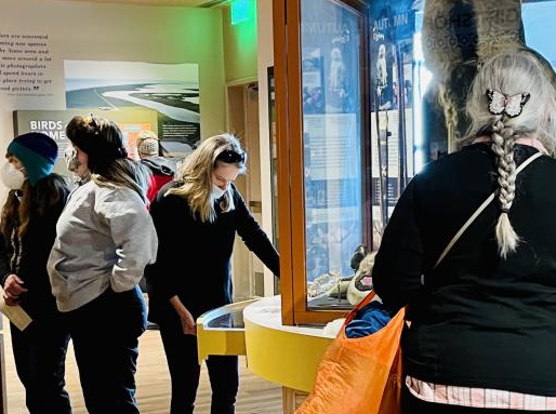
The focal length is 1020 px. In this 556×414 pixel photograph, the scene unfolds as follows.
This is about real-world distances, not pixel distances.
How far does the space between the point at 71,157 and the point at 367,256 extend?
1.35m

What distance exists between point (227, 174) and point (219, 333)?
2.53 feet

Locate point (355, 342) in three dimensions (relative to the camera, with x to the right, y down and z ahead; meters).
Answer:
(0.18, 0.31, 2.33)

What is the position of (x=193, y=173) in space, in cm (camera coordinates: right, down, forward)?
(-31, -12, 375)

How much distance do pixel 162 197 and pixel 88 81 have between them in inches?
251

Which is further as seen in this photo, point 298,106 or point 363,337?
point 298,106

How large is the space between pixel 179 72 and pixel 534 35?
25.2 feet

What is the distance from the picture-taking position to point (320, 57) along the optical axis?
9.94ft

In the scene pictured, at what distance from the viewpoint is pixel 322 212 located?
302cm

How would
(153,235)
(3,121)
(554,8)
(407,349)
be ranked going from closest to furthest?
1. (407,349)
2. (554,8)
3. (153,235)
4. (3,121)

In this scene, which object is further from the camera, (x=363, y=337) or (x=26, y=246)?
(x=26, y=246)

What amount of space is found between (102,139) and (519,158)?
1923mm

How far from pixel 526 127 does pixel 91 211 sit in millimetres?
1884

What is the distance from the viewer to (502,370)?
2.11 meters

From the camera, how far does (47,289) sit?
4.13 metres

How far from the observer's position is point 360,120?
3.04 m

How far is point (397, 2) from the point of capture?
293 centimetres

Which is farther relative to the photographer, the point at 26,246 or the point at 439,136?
the point at 26,246

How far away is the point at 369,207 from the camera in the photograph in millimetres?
3021

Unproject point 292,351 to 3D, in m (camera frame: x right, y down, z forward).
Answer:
(0.04, 0.40, 2.77)

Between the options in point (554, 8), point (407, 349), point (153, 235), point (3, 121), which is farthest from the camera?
point (3, 121)

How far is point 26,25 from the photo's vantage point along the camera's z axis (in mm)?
9620

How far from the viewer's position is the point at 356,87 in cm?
304
